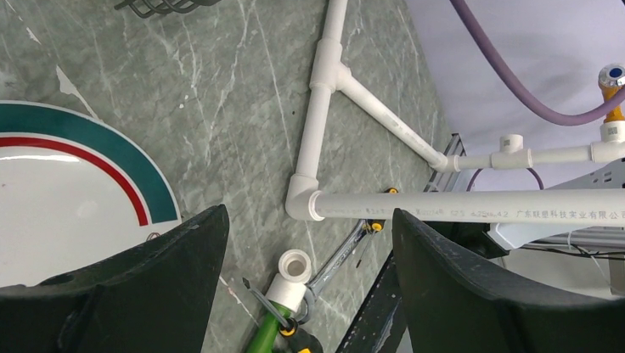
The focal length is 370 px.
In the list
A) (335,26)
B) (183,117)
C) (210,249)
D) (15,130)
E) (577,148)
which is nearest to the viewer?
(210,249)

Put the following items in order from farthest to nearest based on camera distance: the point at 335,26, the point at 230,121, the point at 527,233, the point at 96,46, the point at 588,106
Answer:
the point at 588,106, the point at 527,233, the point at 335,26, the point at 230,121, the point at 96,46

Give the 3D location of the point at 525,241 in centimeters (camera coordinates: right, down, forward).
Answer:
(30.8, 9.4, 51.9)

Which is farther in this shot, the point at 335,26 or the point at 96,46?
the point at 335,26

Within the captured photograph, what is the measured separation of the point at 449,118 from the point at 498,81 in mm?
132

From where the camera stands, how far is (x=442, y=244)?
0.330 feet

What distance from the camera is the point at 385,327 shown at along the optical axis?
56.5 cm

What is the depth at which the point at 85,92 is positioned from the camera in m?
0.288

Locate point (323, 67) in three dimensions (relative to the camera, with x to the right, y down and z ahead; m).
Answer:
(0.015, -0.137, 0.458)

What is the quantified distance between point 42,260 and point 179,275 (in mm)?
210

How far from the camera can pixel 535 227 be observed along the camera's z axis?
50.1 centimetres

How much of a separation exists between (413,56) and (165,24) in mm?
502

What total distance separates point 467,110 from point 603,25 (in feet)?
0.882

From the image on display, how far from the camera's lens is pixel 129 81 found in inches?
12.30

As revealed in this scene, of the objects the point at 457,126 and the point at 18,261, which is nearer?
the point at 18,261

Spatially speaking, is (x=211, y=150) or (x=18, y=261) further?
(x=211, y=150)

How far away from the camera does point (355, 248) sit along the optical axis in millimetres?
523

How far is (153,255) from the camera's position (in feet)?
0.304

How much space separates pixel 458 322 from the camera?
2.98 inches

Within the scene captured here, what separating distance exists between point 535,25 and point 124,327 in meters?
0.750

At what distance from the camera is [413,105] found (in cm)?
68.6

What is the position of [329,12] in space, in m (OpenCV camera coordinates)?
(0.024, -0.221, 0.488)

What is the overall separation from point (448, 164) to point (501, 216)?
0.438m
